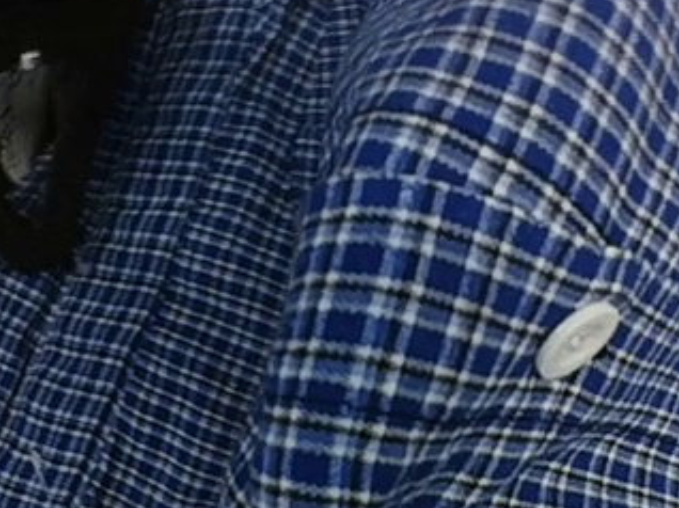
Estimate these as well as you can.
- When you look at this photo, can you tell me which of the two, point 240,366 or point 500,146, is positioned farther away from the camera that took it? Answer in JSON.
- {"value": "point 240,366"}
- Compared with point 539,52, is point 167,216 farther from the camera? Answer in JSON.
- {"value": true}
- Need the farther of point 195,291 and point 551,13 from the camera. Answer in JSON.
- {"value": "point 195,291"}
